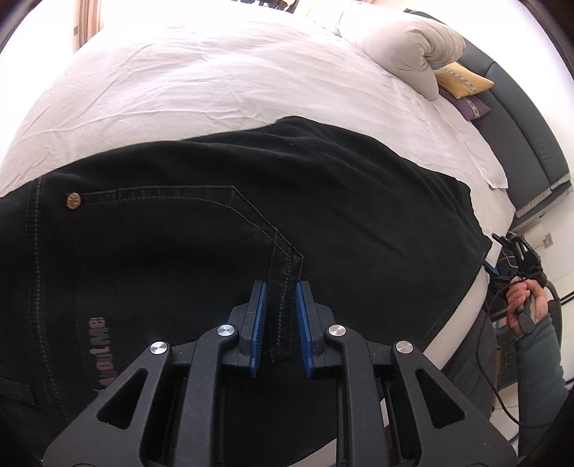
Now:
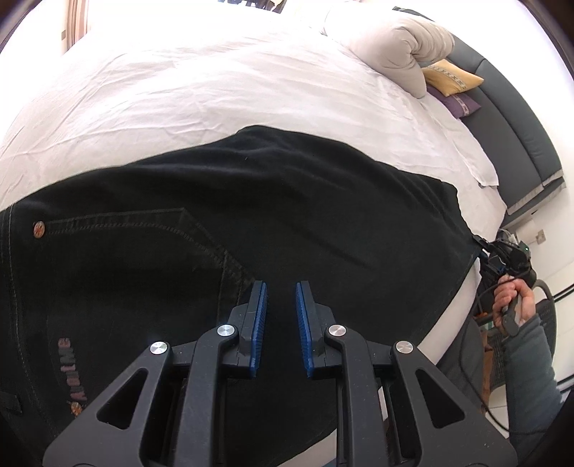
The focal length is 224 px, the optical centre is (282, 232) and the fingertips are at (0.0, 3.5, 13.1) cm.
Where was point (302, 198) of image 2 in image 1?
[341, 185]
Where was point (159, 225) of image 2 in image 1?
[210, 201]
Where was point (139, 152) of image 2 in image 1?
[182, 133]
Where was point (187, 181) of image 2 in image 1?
[239, 157]
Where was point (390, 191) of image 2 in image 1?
[414, 185]
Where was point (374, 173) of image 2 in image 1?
[399, 168]
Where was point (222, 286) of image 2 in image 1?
[272, 262]
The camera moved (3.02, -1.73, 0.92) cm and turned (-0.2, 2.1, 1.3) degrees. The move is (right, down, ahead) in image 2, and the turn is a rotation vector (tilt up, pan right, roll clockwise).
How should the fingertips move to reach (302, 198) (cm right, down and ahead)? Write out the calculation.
Same point in image 1: (341, 185)
Lens distortion: too large to triangulate
Depth ~ 17.2 cm
Right of the camera = (x - centre x) * depth / focal length = (302 - 282) * 17.2 / 224 = 1.5 cm
Down from the camera = (y - centre y) * depth / focal length = (198 - 232) * 17.2 / 224 = -2.6 cm
Offset = (right, down, depth) - fingertips = (1.5, -2.6, 17.2) - (0.0, 3.5, 13.1) = (1.5, -6.1, 4.1) cm
Between the fingers? no
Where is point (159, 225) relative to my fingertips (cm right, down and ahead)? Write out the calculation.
Same point in image 1: (210, 201)
Lens distortion: too large to triangulate
Depth ~ 11.9 cm
Right of the camera ~ -7.3 cm
Down from the camera ~ -0.4 cm
Offset = (right, down, depth) - fingertips = (-7.3, -0.4, 11.9) - (0.0, 3.5, 13.1) = (-7.3, -3.9, -1.2) cm
Between the fingers? no
